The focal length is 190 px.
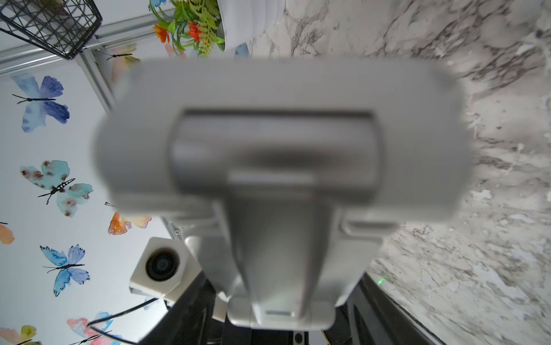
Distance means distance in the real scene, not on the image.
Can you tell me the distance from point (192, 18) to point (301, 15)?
161 millimetres

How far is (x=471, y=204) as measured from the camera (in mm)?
189

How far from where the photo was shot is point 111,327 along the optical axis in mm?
581

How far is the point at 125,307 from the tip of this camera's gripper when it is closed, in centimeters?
76.0

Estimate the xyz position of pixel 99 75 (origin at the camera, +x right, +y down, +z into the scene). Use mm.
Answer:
(-441, -221, 477)

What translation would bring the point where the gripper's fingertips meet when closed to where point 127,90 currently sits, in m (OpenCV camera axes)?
(-0.035, -0.068, -0.050)

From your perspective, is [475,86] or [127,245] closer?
[475,86]

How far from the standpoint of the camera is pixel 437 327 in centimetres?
31.0

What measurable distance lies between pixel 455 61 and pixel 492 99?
0.039 m

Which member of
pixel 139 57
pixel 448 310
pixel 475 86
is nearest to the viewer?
pixel 475 86

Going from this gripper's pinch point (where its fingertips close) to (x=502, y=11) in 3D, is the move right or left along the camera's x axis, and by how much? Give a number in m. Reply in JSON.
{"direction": "right", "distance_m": 0.147}

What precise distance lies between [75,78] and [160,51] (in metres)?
0.210

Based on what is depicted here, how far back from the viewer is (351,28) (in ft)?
0.753

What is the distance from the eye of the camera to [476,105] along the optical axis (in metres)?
0.156

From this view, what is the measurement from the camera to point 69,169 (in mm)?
509

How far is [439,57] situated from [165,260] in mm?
268

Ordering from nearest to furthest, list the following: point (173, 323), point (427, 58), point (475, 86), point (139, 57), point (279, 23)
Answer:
point (173, 323) < point (475, 86) < point (427, 58) < point (279, 23) < point (139, 57)

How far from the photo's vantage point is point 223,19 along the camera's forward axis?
26.0cm

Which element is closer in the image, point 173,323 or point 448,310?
point 173,323

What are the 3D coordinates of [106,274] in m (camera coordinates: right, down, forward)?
(-0.504, 0.284, 0.567)

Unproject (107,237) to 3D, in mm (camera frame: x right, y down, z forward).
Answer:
(-492, 179, 558)

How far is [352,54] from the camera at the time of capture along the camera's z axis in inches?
9.55

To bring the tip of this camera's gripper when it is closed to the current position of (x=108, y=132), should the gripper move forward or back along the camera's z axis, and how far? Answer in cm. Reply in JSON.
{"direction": "back", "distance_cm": 5.6}

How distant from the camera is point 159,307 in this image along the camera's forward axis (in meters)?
0.617

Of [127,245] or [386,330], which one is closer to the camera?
[386,330]

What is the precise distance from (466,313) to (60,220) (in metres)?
0.871

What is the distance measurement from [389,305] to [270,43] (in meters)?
0.473
